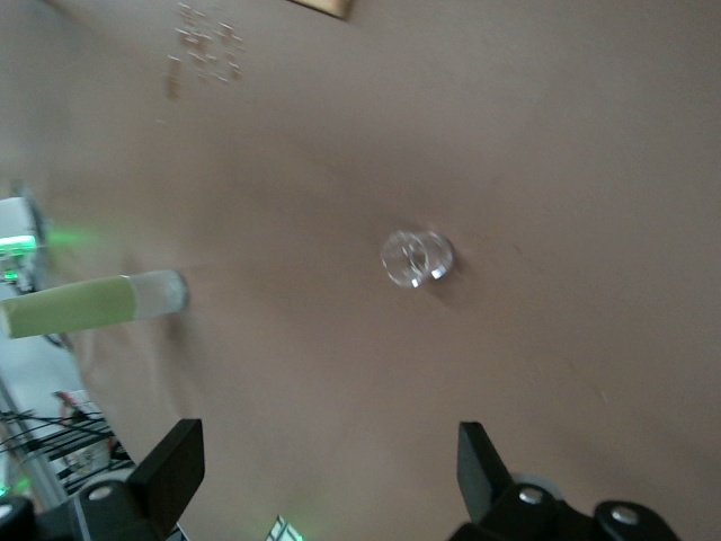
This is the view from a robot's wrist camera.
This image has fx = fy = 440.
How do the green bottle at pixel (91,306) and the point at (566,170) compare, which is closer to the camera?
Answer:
The point at (566,170).
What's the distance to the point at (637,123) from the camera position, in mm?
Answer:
330 millimeters.
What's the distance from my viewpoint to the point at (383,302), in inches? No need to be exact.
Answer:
19 inches.
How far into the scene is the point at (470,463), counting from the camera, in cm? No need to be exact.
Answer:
13 centimeters.
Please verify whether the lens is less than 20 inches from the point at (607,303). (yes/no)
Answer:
Yes.
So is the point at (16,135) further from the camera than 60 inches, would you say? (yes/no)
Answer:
No.
